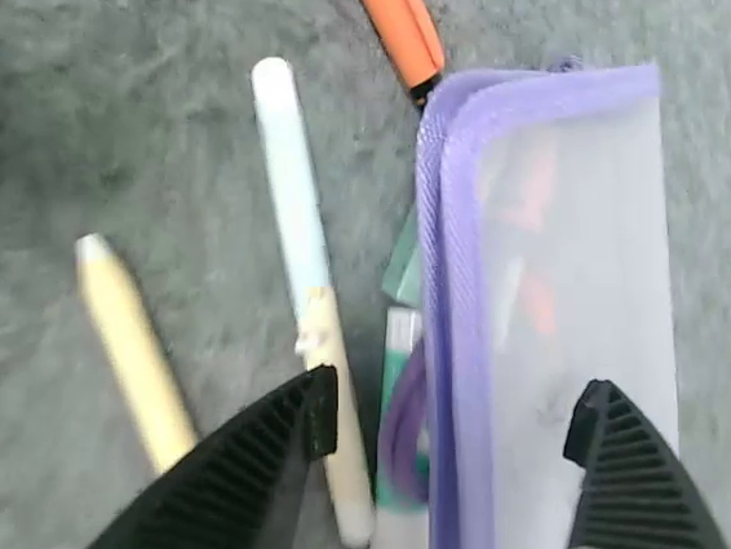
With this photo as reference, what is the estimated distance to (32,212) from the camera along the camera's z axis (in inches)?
5.59

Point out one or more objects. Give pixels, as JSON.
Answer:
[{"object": "pouch", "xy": [563, 301]}]

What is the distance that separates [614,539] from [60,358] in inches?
5.13

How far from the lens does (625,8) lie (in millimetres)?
224

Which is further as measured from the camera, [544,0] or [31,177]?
[544,0]

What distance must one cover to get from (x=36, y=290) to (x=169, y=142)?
5.0 cm

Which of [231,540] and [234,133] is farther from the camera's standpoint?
[234,133]

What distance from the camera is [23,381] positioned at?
144mm

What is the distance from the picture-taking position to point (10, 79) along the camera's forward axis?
0.14 meters

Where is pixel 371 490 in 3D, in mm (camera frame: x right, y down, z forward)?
(2, 66, 180)

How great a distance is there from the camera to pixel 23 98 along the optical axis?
0.459ft

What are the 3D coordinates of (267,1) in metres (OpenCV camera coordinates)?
(-0.027, -0.076, 0.165)

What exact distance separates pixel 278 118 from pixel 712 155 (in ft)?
0.60

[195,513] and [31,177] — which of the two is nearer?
[195,513]

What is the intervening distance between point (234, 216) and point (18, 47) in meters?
0.06

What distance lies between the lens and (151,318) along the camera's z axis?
0.16 meters

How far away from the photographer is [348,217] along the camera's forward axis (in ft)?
0.60

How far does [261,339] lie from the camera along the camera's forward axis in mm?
172
